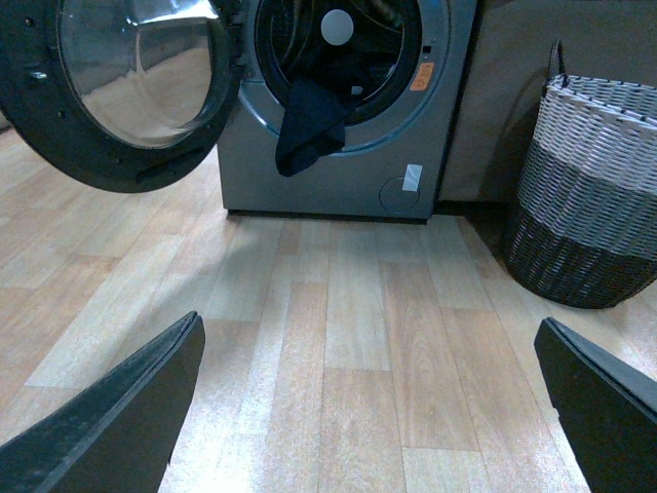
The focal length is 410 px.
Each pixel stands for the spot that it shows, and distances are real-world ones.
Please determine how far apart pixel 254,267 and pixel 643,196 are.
~827 millimeters

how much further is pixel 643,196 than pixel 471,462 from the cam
~145 millimeters

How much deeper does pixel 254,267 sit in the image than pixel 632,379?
~928 millimeters

